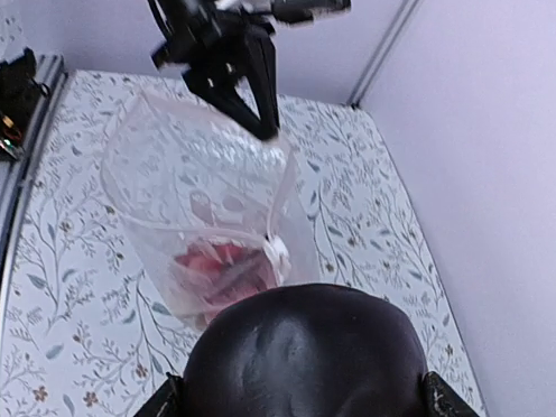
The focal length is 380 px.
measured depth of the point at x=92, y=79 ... 697 millimetres
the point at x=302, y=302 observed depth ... 85 millimetres
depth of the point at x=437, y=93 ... 699 millimetres
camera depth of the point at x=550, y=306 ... 449 millimetres
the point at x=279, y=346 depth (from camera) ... 77 millimetres
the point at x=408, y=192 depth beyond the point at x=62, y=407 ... 425 millimetres
